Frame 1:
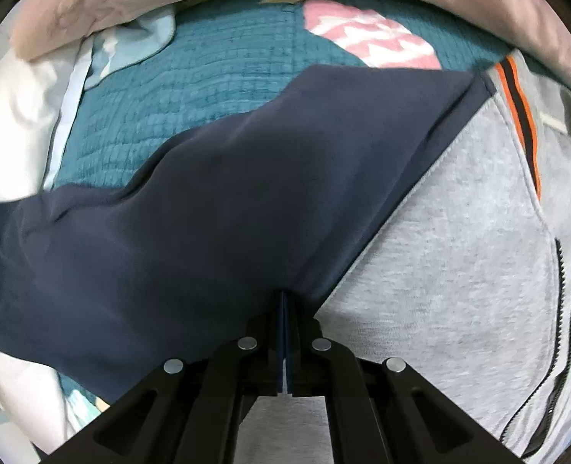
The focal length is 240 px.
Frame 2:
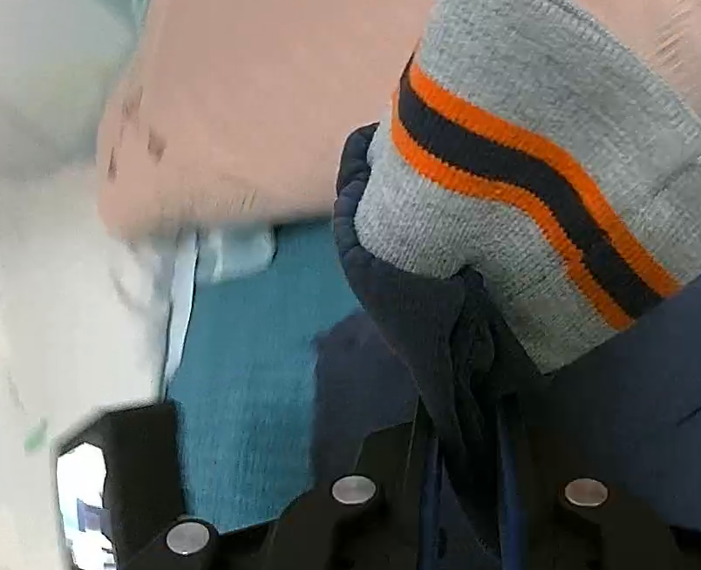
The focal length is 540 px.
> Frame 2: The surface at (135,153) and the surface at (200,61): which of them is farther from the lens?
surface at (135,153)
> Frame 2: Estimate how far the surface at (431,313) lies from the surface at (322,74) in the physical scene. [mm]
344
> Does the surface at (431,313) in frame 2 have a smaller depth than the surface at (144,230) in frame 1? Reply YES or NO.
YES
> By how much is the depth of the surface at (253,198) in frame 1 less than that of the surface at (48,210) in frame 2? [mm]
673
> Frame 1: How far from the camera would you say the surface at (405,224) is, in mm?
116
